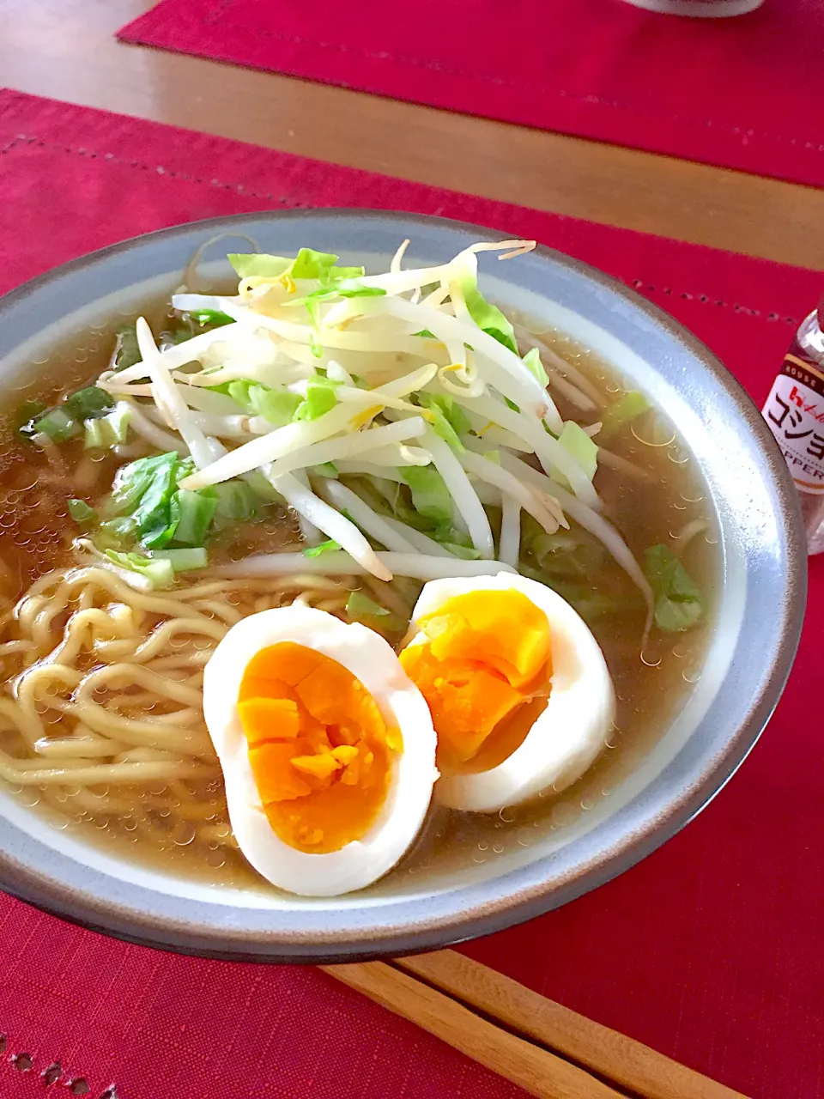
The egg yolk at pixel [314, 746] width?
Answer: 2.7 centimetres
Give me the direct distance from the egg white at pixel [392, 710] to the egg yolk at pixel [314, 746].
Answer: 1.6 centimetres
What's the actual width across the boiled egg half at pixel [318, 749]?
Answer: 3.9 centimetres
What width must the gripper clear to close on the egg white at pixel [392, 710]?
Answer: 3.8 centimetres
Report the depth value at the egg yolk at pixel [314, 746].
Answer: 22.7 centimetres
